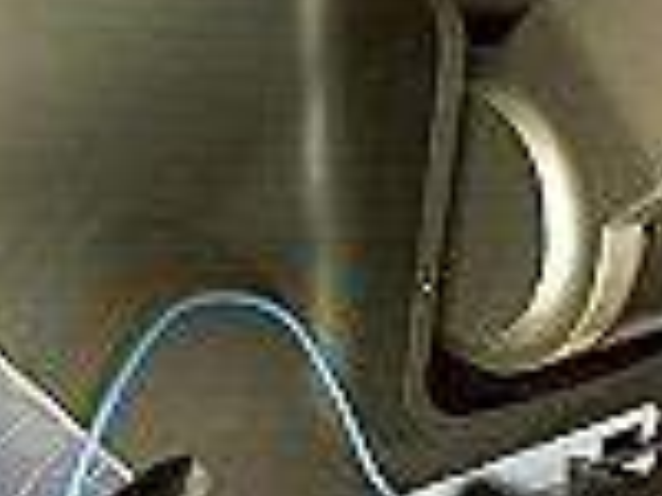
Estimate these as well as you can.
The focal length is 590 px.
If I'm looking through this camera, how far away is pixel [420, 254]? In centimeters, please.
23.2
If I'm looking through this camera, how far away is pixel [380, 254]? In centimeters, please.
24.2
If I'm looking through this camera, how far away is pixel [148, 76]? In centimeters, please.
20.4
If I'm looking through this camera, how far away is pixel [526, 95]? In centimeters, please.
20.6
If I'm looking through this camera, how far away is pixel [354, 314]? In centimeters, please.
25.5
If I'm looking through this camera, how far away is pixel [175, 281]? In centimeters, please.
22.6
